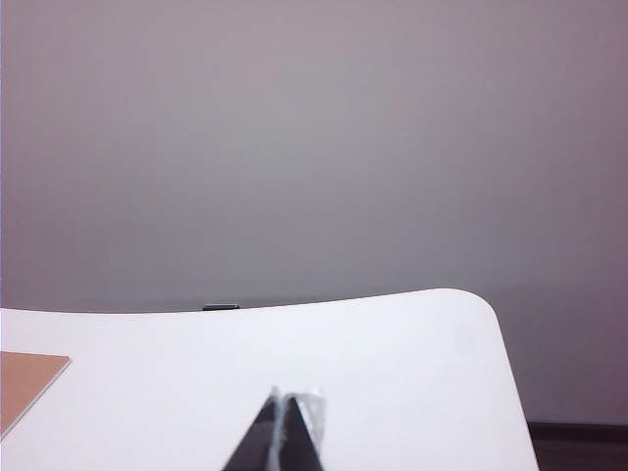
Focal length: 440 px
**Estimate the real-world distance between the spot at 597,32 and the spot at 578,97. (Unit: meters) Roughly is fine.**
About 0.09 meters

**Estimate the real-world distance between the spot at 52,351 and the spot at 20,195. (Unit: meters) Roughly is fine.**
About 0.57 meters

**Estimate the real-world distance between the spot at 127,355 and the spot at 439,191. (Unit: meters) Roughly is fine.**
About 0.56 meters

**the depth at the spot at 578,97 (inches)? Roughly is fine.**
About 27 inches

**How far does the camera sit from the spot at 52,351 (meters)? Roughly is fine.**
About 0.51 meters

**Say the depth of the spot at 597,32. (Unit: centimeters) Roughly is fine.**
About 64 centimeters

